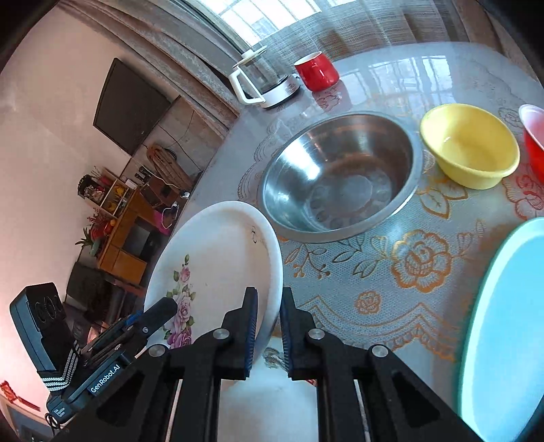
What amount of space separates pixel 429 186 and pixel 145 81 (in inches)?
62.71

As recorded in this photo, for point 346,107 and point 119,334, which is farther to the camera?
point 346,107

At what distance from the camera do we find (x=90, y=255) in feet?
6.688

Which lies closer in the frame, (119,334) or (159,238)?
(119,334)

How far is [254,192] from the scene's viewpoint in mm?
339

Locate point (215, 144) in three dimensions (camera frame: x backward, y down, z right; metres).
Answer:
(-1.438, -0.702, -0.393)

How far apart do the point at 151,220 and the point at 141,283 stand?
834mm

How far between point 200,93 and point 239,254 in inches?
45.82

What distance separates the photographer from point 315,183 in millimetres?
254

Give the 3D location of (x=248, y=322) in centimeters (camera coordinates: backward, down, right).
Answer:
(-8.8, 3.8, -0.9)

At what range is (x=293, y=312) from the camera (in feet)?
0.298

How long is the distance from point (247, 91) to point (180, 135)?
1.202m

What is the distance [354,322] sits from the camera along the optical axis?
154 mm

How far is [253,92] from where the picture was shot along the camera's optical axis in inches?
18.11

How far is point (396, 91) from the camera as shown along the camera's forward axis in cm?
24.9

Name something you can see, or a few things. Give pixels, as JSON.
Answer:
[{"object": "teal plate", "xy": [510, 322]}, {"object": "yellow bowl", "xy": [469, 146]}, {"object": "red bowl", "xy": [534, 136]}]

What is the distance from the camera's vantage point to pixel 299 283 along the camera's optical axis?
0.677 ft

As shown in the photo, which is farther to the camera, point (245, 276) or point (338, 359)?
point (245, 276)
